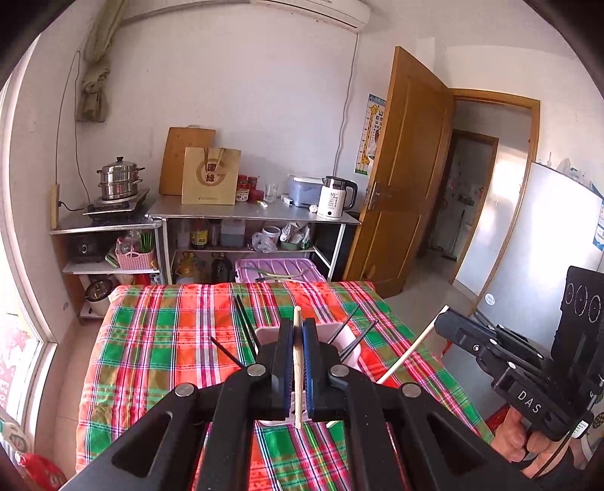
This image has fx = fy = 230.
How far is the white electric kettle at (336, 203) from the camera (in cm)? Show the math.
Physical size: about 23.6 cm
Endpoints: (334, 219), (340, 178)
Apparent size = sqrt((340 - 334)^2 + (219 - 178)^2) = 41 px
Depth = focal length * physical size / apparent size = 230 * 23.6 / 41 = 132.4 cm
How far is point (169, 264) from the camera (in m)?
1.111
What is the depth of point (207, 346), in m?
0.423
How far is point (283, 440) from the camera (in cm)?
28.4
